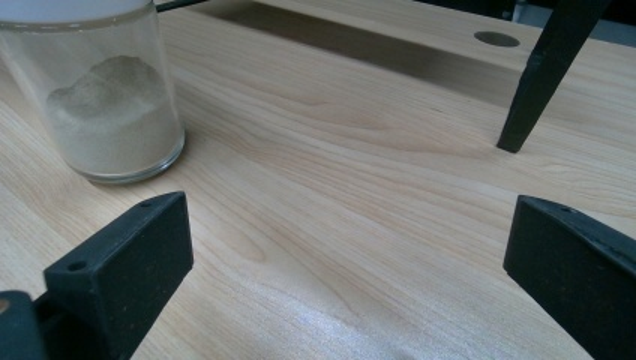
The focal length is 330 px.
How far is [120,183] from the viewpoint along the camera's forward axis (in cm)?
12.8

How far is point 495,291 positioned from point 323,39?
0.729ft

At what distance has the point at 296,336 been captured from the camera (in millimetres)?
91

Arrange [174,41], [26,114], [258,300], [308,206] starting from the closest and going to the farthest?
[258,300] < [308,206] < [26,114] < [174,41]

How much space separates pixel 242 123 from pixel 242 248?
76mm

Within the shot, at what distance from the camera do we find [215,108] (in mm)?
174

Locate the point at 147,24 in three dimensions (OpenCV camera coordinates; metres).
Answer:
(-0.054, -0.049, 0.103)

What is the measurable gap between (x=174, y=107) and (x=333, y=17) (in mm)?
227

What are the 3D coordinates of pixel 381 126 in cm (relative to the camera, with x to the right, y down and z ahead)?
(3.4, -2.8, 17.4)

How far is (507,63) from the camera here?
0.821 feet

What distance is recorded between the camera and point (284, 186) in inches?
5.29

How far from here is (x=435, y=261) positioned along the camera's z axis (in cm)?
11.3

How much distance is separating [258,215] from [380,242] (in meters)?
0.046

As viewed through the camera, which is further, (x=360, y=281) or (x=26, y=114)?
(x=26, y=114)

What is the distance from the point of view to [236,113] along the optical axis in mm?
173

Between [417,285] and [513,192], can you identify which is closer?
[417,285]

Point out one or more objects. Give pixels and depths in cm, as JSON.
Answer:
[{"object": "pale jar", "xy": [105, 98], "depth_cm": 10.4}]

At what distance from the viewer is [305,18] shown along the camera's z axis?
30.1cm
